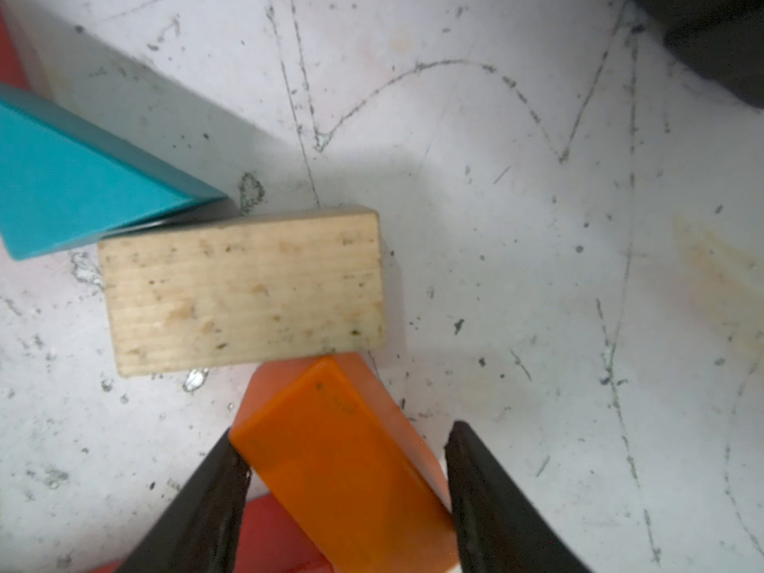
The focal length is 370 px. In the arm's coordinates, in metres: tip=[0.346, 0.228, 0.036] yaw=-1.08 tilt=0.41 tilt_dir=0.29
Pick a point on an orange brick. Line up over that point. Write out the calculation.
Orange brick: at (333, 489)
Where the gripper would land: (343, 449)
Error right in the image ~ -0.003 m
Error up in the image ~ -0.003 m
Image right, in the arm's axes = (cos(yaw), sin(yaw)) = (cos(-1.08), sin(-1.08)) = (0.471, -0.882)
Image up, in the arm's axes = (-sin(yaw), cos(yaw)) = (0.882, 0.471)
Move = error right * image right + error up * image up = -0.003 * (0.471, -0.882) + (-0.003) * (0.882, 0.471) = (-0.004, 0.001) m
New position = tip + move = (0.346, 0.228) + (-0.004, 0.001) = (0.342, 0.229) m
Length of the move = sqrt((-0.004)**2 + 0.001**2) = 0.004 m
Lined up already (within 0.02 m)? 0.004 < 0.02, so yes
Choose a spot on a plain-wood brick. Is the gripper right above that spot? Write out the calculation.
Plain-wood brick: at (244, 293)
Where the gripper would land: (343, 449)
Error right in the image ~ -0.023 m
Error up in the image ~ 0.040 m
Image right, in the arm's axes = (cos(yaw), sin(yaw)) = (cos(-1.08), sin(-1.08)) = (0.471, -0.882)
Image up, in the arm's axes = (-sin(yaw), cos(yaw)) = (0.882, 0.471)
Move = error right * image right + error up * image up = -0.023 * (0.471, -0.882) + 0.040 * (0.882, 0.471) = (0.024, 0.039) m
New position = tip + move = (0.346, 0.228) + (0.024, 0.039) = (0.370, 0.267) m
Length of the move = sqrt(0.024**2 + 0.039**2) = 0.046 m
Lined up (within 0.02 m)? 0.046 >= 0.02, so no
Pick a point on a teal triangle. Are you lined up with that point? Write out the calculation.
Teal triangle: at (59, 171)
Where the gripper would land: (343, 449)
Error right in the image ~ -0.060 m
Error up in the image ~ 0.064 m
Image right, in the arm's axes = (cos(yaw), sin(yaw)) = (cos(-1.08), sin(-1.08)) = (0.471, -0.882)
Image up, in the arm's axes = (-sin(yaw), cos(yaw)) = (0.882, 0.471)
Move = error right * image right + error up * image up = -0.060 * (0.471, -0.882) + 0.064 * (0.882, 0.471) = (0.028, 0.083) m
New position = tip + move = (0.346, 0.228) + (0.028, 0.083) = (0.374, 0.311) m
Length of the move = sqrt(0.028**2 + 0.083**2) = 0.088 m
Lined up (within 0.02 m)? 0.088 >= 0.02, so no
